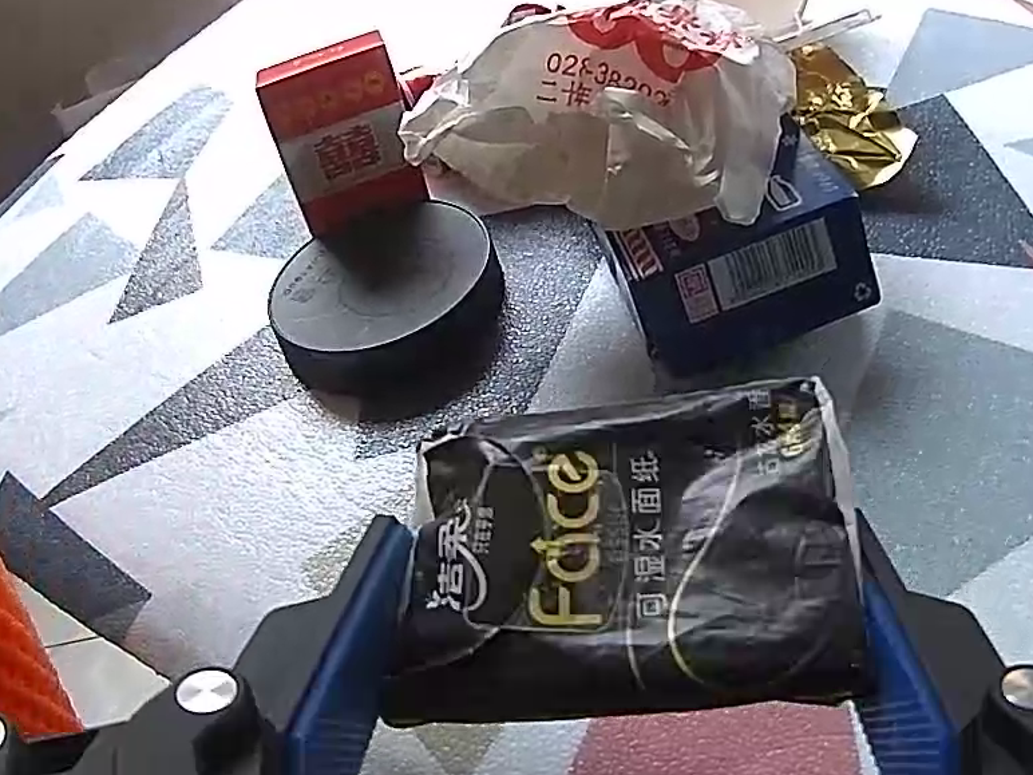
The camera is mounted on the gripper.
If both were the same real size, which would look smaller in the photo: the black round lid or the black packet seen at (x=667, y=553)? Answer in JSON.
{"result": "the black round lid"}
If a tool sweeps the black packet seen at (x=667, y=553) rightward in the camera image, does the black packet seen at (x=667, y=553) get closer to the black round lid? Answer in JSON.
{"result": "no"}
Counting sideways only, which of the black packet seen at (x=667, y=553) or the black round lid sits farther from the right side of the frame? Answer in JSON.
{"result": "the black round lid"}
